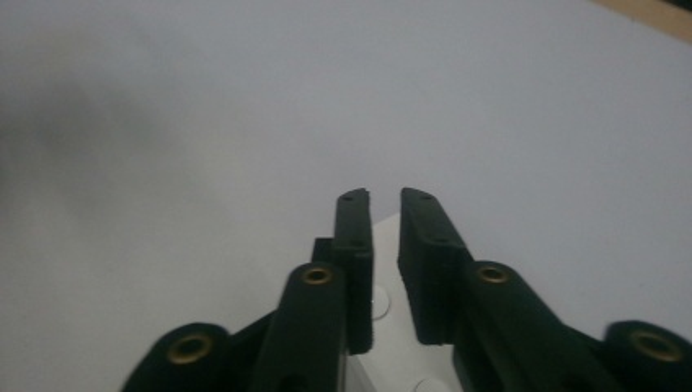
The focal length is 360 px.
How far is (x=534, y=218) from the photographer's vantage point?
0.679ft

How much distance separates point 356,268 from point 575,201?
0.20 meters

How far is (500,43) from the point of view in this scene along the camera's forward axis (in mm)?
304

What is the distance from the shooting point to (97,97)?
26.5cm

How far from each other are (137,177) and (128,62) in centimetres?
12.5

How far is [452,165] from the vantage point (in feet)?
0.75

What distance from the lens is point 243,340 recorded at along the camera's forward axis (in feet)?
0.21

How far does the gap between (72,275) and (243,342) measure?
7.08 inches

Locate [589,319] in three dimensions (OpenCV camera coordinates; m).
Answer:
(0.122, 0.061, 0.175)

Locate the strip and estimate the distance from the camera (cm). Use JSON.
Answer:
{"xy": [390, 360], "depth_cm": 13.7}

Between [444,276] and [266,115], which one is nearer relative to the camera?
[444,276]

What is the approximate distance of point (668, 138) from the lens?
0.24 m

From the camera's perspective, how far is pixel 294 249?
19.7cm

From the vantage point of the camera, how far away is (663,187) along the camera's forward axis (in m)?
0.22

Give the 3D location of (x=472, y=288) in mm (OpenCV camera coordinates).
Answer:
(22, 16, 63)

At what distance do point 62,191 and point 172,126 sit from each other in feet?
0.25

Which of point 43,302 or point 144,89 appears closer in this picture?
point 43,302

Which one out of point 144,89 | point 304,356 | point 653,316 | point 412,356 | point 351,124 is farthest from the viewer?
point 144,89
